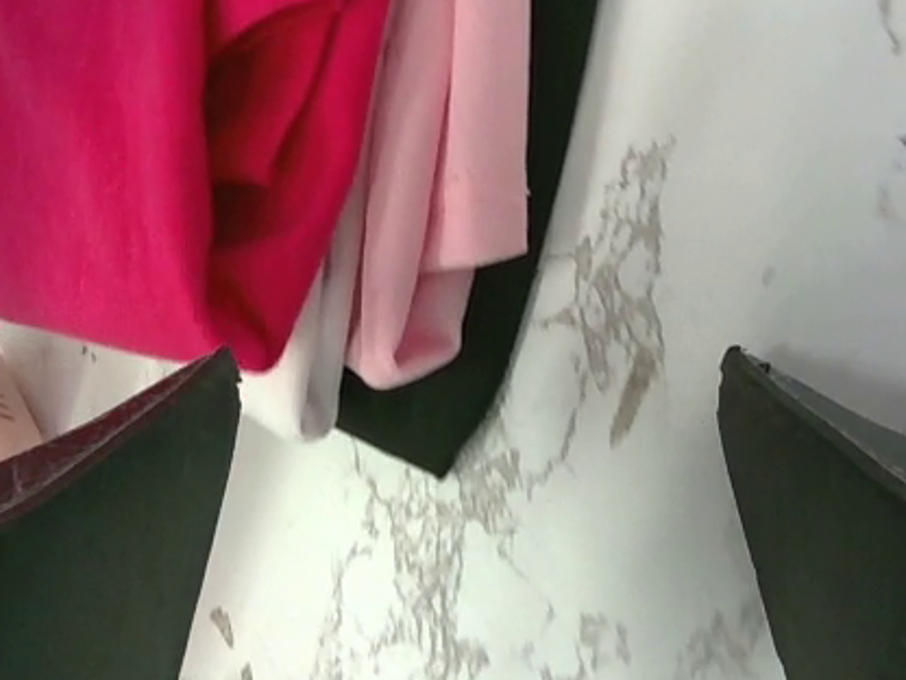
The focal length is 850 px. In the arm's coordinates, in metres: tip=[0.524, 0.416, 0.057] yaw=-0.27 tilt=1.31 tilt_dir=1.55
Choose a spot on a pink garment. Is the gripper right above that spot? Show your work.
Pink garment: at (445, 195)
Spot straight below the gripper: (601, 402)
Offset right in the picture: about -0.018 m
Offset up in the picture: about 0.044 m
Picture right, in the arm's axes = (cos(yaw), sin(yaw)) = (cos(-0.27), sin(-0.27)) = (0.964, -0.267)
Picture up, in the arm's axes = (-sin(yaw), cos(yaw)) = (0.267, 0.964)
Move = offset right * picture right + offset up * picture up = -0.018 * (0.964, -0.267) + 0.044 * (0.267, 0.964) = (-0.006, 0.047) m
Target = tip + move = (0.524, 0.416) + (-0.006, 0.047) = (0.518, 0.463) m
Length of the move = sqrt((-0.006)^2 + 0.047^2) = 0.047 m
Lined up (within 0.02 m)? 0.047 >= 0.02, so no
